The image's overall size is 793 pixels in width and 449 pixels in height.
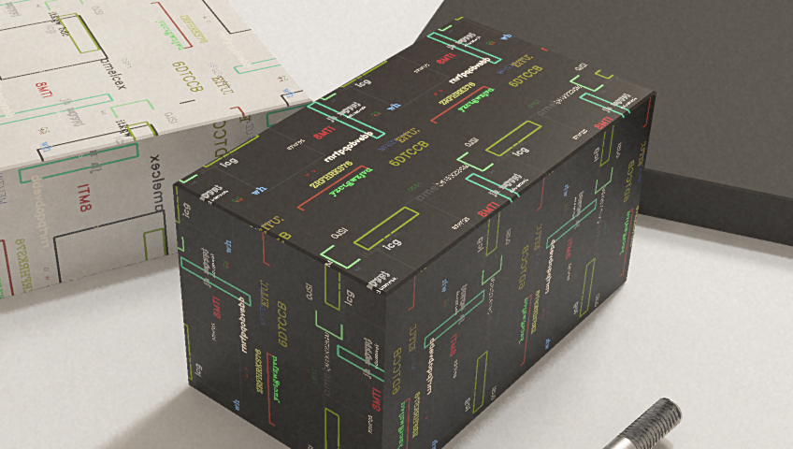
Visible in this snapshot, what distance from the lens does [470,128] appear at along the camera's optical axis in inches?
17.22

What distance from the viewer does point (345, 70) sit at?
628 mm

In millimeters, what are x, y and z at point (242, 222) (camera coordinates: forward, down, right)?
(395, -1, -44)

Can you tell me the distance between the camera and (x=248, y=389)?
1.423ft

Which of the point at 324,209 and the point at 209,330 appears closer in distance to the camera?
the point at 324,209

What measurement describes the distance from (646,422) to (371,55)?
0.877ft

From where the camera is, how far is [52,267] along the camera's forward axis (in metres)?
0.49

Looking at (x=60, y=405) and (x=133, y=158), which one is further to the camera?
(x=133, y=158)

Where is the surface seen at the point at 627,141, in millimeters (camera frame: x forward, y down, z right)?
(457, -27, 76)

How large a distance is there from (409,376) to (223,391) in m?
0.07

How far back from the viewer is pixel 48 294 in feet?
1.62

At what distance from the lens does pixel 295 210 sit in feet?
1.31

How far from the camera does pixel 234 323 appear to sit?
1.383 ft

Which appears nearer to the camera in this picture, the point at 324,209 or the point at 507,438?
the point at 324,209

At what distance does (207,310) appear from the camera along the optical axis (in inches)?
16.85

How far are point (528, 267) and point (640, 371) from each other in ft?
0.21

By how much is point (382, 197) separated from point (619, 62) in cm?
22.5
